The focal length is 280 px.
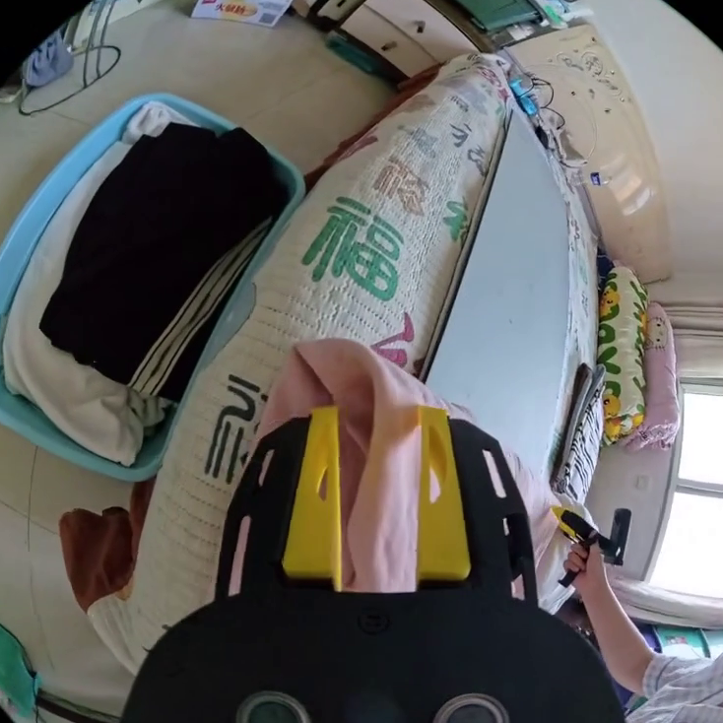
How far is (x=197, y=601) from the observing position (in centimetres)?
14.3

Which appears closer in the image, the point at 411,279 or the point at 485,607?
the point at 485,607

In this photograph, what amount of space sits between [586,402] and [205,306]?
99.6 cm

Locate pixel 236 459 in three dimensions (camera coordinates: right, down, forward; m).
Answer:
(-0.092, 0.068, 0.182)

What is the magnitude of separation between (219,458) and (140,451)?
0.276 m

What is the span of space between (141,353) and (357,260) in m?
0.308

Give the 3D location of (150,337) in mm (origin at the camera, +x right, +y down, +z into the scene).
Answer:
(-286, -42, 315)

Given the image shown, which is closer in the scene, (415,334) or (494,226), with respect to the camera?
(415,334)

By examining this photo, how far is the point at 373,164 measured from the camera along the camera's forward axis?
0.978 ft

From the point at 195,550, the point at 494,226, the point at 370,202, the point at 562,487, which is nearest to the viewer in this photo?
the point at 195,550

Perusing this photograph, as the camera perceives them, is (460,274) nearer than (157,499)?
No

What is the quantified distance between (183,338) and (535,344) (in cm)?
60.7

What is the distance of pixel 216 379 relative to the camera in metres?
0.198

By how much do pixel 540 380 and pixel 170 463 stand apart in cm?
61.1

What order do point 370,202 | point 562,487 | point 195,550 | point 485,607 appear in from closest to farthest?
point 485,607, point 195,550, point 370,202, point 562,487

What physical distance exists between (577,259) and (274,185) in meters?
1.159

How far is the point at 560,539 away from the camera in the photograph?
449 mm

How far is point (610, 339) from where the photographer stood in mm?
1099

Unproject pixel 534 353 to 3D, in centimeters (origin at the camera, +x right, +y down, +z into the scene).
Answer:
(33.5, -2.6, 47.5)

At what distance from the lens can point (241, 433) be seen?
18.7 cm

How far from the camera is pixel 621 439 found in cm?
121.6

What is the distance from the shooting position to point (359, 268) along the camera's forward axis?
0.253 meters

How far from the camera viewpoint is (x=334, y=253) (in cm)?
24.6
